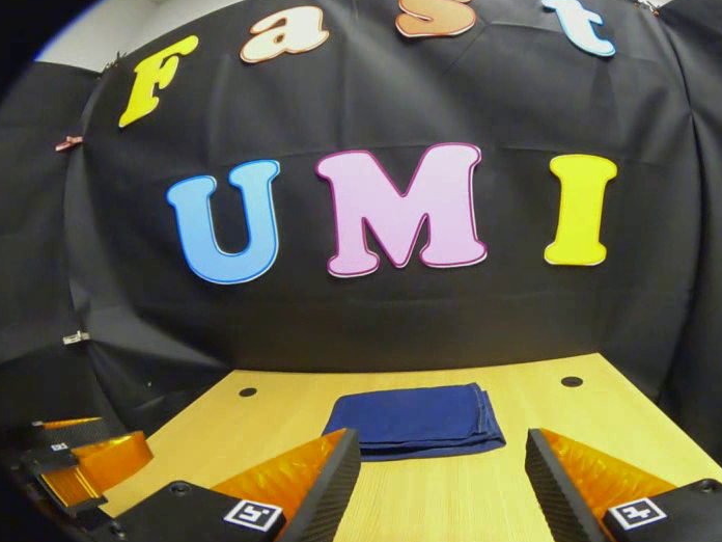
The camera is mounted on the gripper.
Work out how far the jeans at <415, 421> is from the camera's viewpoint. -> It's roughly 58.2cm from the lens.
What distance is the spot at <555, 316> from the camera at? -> It's about 74.4cm away.
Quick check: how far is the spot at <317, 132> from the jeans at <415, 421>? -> I'd say 72.2cm.
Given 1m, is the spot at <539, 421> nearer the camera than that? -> yep
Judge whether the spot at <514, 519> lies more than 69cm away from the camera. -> nope
